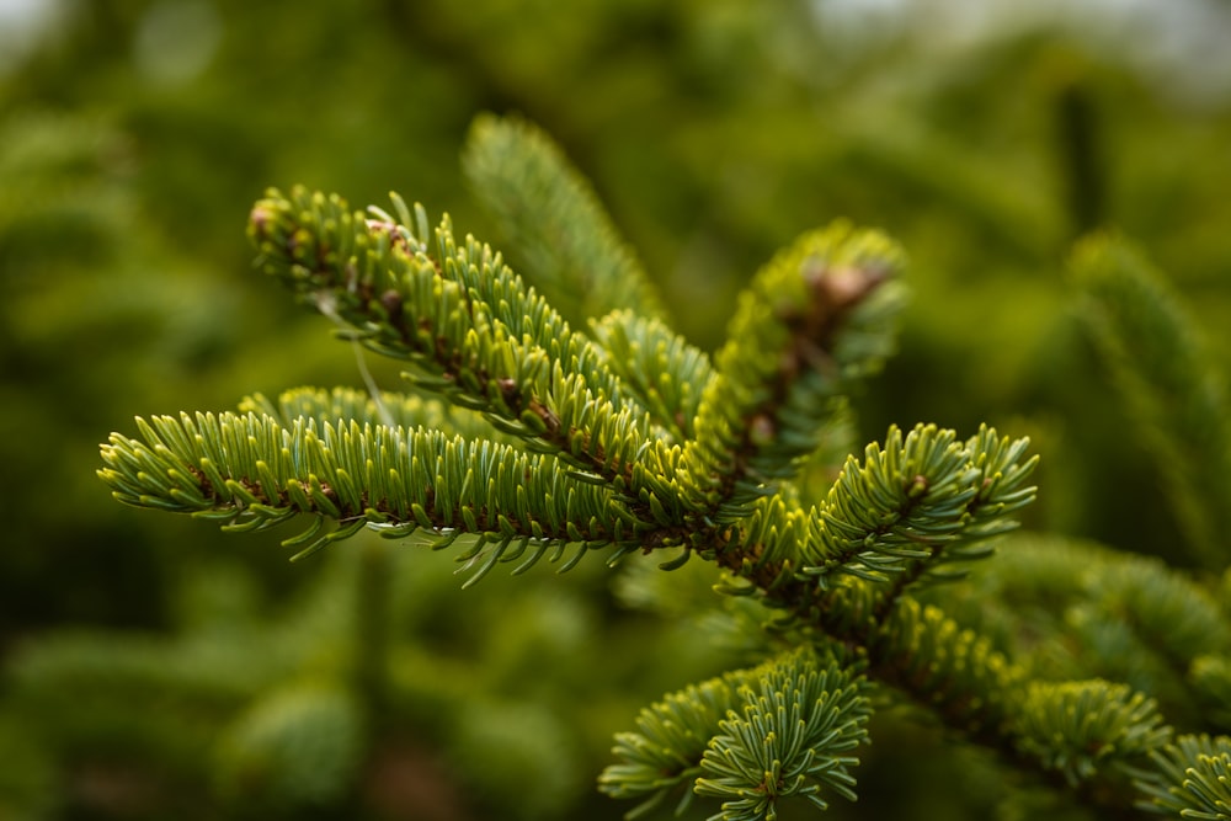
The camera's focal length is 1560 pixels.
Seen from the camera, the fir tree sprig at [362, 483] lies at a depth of 10.9 inches.
